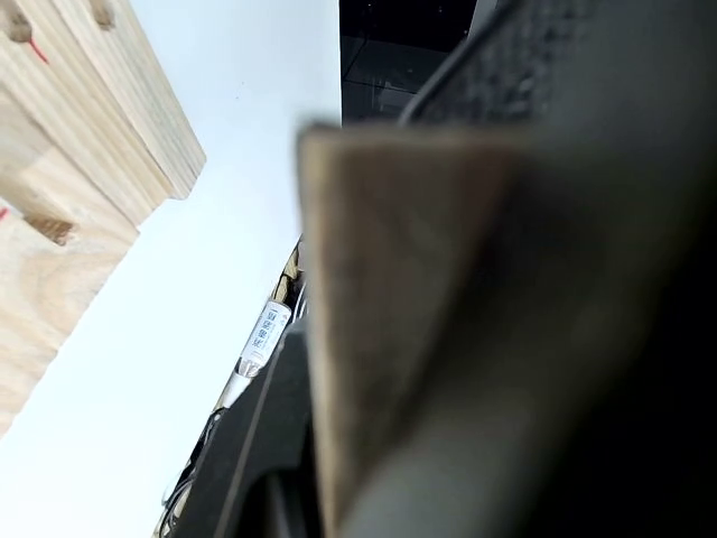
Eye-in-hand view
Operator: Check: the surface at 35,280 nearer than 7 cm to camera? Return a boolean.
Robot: False
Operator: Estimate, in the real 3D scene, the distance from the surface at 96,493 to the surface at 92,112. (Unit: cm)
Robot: Around 25.0 cm.
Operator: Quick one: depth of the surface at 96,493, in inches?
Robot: Around 9.4 in.
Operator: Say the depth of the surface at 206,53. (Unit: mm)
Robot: Around 237 mm.
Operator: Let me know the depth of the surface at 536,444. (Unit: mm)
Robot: Around 44 mm.
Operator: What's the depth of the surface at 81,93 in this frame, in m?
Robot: Around 0.142 m.
